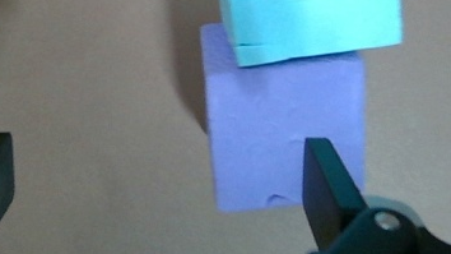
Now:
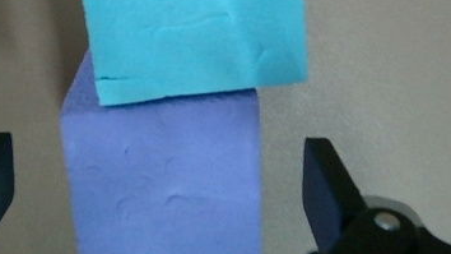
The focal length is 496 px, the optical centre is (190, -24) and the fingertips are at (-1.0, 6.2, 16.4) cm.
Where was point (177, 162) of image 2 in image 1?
[298, 112]
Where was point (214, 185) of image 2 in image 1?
[327, 131]
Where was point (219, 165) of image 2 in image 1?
[332, 114]
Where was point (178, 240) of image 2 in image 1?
[297, 178]
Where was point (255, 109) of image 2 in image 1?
[360, 67]
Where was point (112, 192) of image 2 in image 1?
[245, 138]
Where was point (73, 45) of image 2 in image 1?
[184, 26]
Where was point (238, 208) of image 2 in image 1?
[346, 150]
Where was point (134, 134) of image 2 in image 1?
[265, 89]
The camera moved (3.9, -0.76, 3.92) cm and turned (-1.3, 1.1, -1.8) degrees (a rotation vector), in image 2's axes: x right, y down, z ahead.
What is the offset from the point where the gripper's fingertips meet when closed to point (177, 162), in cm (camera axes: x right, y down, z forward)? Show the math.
In image 1: (298, 112)
Lens distortion: small
Without the rotation = (298, 112) rotated by (1.3, -1.1, 1.8) degrees = (283, 103)
Shift in x = 283 - 177 = 106 px
Pixels from centre = 283 - 190 = 93 px
Depth = (focal length * move right - pixels from centre * move ahead) / shift = (496 * 3.9 - 93 * 3.92) / 106 = (1934.4 - 364.56) / 106 = 1569.84 / 106 = 14.8 cm
Right of the camera = (x - centre x) * depth / focal length = (177 - 190) * 14.8 / 496 = -0.4 cm
Down from the camera = (y - centre y) * depth / focal length = (162 - (-24)) * 14.8 / 496 = 5.6 cm
From the fingertips = (right, down, depth) - fingertips = (-0.4, 5.6, 14.8) - (-1.0, 6.2, 16.4) = (0.6, -0.6, -1.6) cm
Is that point where the fingertips would close? yes
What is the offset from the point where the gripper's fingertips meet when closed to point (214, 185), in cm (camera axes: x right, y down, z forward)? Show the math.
In image 1: (327, 131)
Lens distortion: small
Without the rotation = (327, 131) rotated by (1.3, -1.1, 1.8) degrees = (311, 122)
Shift in x = 311 - 214 = 97 px
Pixels from centre = 311 - 190 = 121 px
Depth = (focal length * move right - pixels from centre * move ahead) / shift = (496 * 3.9 - 121 * 3.92) / 97 = (1934.4 - 474.32) / 97 = 1460.08 / 97 = 15.1 cm
Right of the camera = (x - centre x) * depth / focal length = (214 - 190) * 15.1 / 496 = 0.7 cm
Down from the camera = (y - centre y) * depth / focal length = (185 - (-24)) * 15.1 / 496 = 6.4 cm
From the fingertips = (right, down, depth) - fingertips = (0.7, 6.4, 15.1) - (-1.0, 6.2, 16.4) = (1.7, 0.2, -1.3) cm
Is that point where the fingertips would close? yes
